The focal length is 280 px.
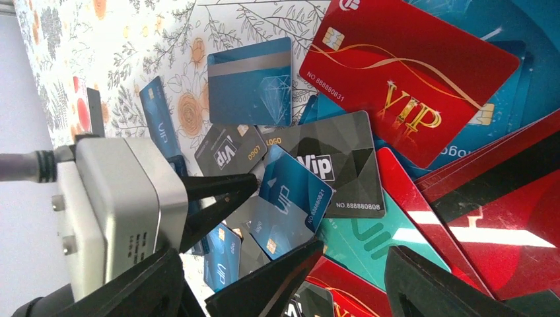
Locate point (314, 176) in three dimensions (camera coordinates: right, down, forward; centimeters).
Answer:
(2.0, 0.9, 16.8)

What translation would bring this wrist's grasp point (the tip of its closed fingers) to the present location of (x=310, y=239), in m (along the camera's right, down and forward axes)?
(0.017, 0.016, 0.087)

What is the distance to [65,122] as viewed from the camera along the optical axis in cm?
54.7

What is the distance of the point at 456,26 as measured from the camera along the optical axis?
0.111m

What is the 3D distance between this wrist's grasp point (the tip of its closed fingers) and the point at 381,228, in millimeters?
71

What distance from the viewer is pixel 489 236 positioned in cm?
11.6

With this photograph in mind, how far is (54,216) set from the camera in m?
0.674

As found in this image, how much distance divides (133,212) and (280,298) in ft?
0.313

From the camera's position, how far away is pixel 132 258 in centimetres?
10.2

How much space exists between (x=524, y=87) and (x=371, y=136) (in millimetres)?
58

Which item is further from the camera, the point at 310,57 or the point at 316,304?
the point at 316,304

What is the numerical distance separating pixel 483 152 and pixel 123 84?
36.4 centimetres

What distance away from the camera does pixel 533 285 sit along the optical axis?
11.0 cm

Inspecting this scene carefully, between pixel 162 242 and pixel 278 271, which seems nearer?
pixel 162 242

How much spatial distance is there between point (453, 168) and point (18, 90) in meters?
0.893

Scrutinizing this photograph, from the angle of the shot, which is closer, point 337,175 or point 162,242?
point 162,242

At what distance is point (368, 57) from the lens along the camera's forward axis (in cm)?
13.5

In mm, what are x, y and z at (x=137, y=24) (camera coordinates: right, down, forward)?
(-148, -140, 289)

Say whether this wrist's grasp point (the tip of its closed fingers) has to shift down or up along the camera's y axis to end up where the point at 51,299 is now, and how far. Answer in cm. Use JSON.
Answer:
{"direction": "down", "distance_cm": 2.8}

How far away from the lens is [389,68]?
0.130 m

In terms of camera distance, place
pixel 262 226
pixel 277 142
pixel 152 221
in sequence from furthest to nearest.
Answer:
1. pixel 262 226
2. pixel 277 142
3. pixel 152 221

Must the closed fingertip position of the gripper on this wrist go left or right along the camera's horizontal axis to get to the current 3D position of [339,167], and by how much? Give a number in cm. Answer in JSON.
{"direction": "right", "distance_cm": 2.9}

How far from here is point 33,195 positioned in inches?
25.69

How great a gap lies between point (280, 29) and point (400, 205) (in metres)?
0.122

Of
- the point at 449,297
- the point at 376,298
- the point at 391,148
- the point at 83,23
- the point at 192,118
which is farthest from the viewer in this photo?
the point at 83,23

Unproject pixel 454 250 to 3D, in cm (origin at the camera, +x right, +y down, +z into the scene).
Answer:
(7.7, 4.0, 12.5)

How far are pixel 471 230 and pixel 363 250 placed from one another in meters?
0.055
